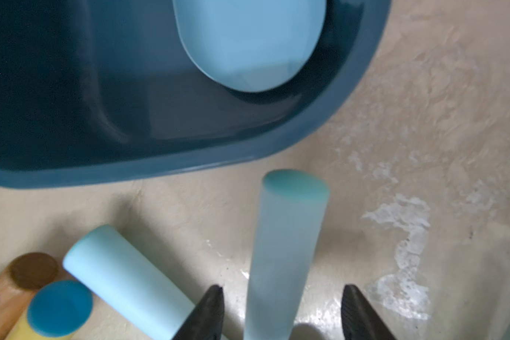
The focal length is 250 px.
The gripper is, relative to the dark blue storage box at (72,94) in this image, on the right.
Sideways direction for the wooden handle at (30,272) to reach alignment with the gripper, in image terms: right.
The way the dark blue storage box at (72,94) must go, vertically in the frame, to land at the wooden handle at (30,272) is down.
